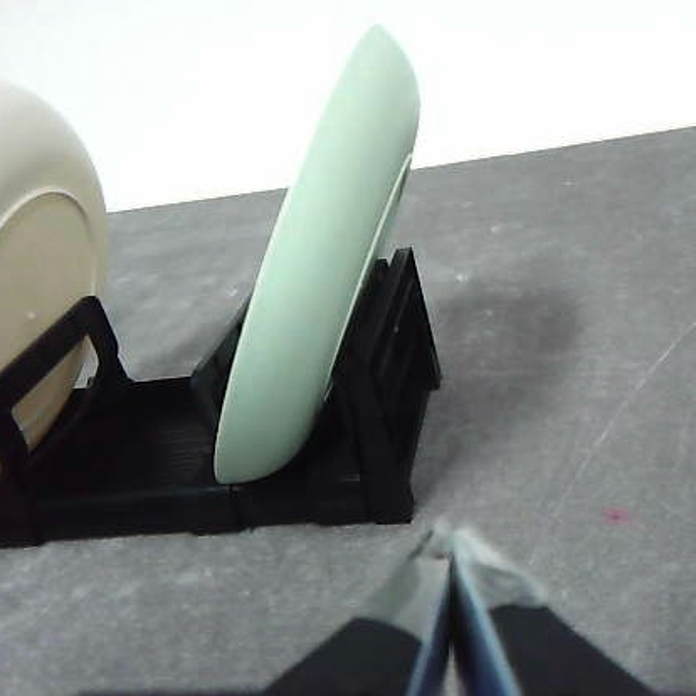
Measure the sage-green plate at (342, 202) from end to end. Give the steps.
Actual size ≈ 17.4 cm
Endpoints: (236, 482), (399, 47)
Size in pixels = sqrt((399 - 236)^2 + (482 - 47)^2) = 465 px
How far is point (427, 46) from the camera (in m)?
0.708
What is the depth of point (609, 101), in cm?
71.1
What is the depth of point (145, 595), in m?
0.315
